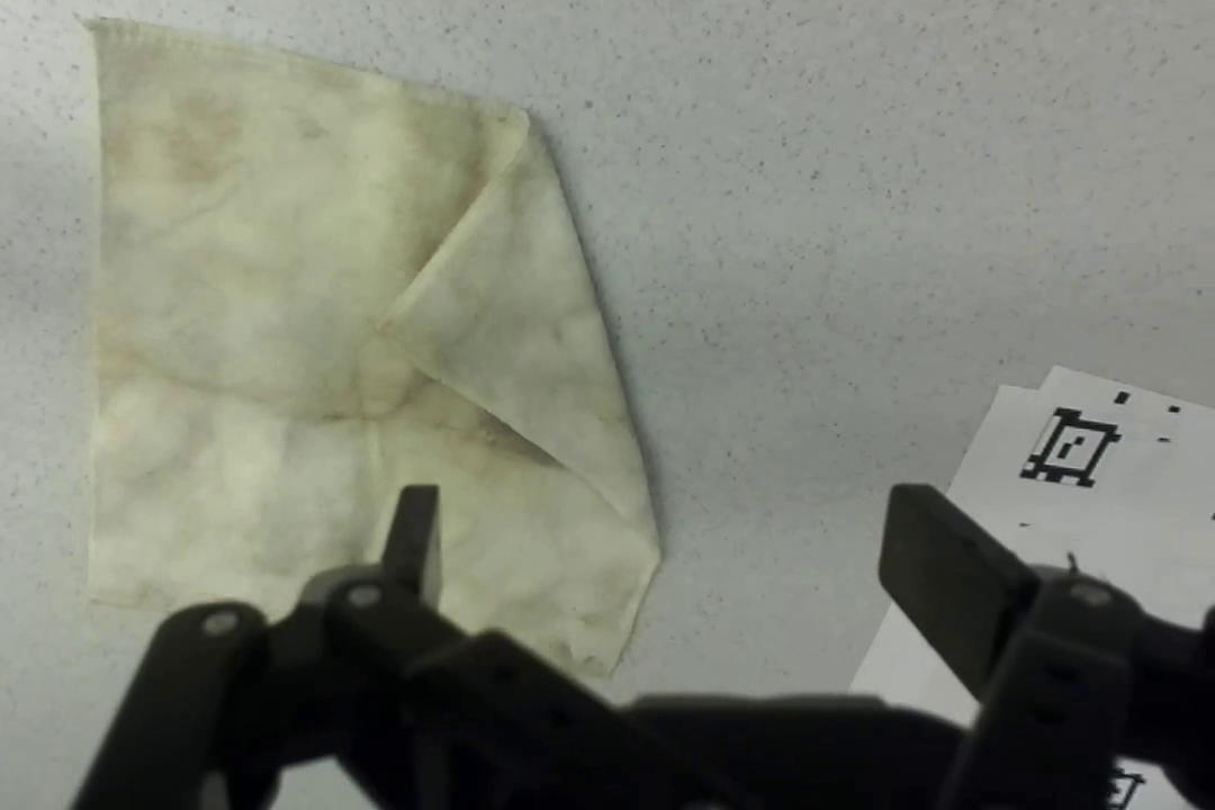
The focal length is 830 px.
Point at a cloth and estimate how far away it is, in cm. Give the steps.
Position in the image: (258, 281)
Opposite edges: (93, 308), (625, 394)
Size in the image = sqrt((625 - 93)^2 + (394 - 308)^2) = 539 px
Real size: about 23.9 cm
Depth = focal length * real size / size in the image = 830 * 23.9 / 539 = 36.8 cm
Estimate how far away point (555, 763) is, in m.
0.080
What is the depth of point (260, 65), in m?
0.320
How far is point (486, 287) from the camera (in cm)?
35.3
